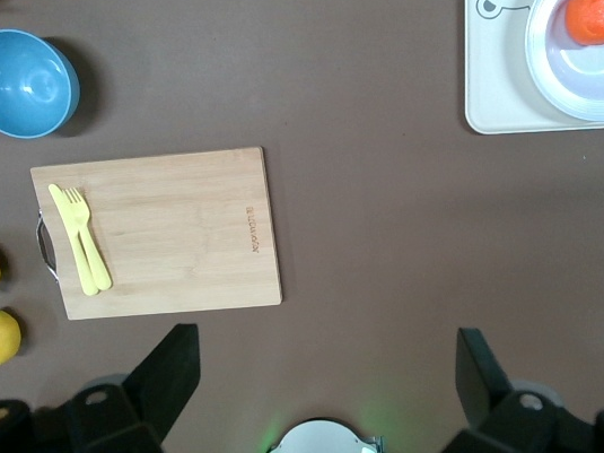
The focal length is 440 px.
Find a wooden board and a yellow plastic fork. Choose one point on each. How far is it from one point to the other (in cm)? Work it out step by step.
Wooden board: at (183, 221), depth ≈ 63.1 cm
Yellow plastic fork: at (79, 209), depth ≈ 62.0 cm
Offset in the image plane ≈ 14.7 cm
Depth offset = 63.1 - 62.0 = 1.1 cm
Straight-line distance = √(offset in the image plane² + depth offset²) = √(14.7² + 1.1²) = 14.7 cm
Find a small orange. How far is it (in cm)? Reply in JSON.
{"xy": [598, 9], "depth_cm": 53.2}
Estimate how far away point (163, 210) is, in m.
0.63
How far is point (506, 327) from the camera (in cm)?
68.3
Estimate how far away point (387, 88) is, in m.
0.61
